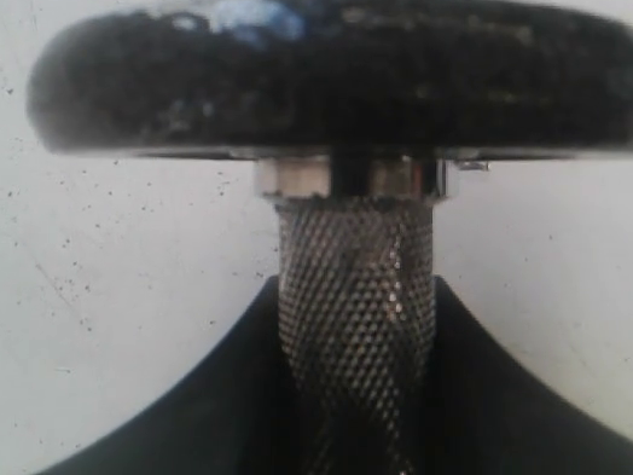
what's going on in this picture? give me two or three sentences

a close-up shows a metal bar with a crosshatched grip pointing up the middle of the frame, with a shiny smooth collar and a dark, worn round disc across the top. dark shapes rise on either side of the bar near the bottom. behind it all is a pale surface scattered with small dark specks.

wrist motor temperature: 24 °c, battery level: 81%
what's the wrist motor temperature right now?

the wrist motor is at 24 °c.

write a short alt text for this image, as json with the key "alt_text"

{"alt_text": "close-up of a textured metal bar with a shiny collar and a dark round disc, against a pale speckled surface"}

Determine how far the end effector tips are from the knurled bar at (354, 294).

Around 4.1 centimeters

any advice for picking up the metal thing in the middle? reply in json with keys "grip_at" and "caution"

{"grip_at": "the textured crosshatched section, since it gives good traction", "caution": "hold it firmly and lift slowly, as the disc could make it heavy or unbalanced"}

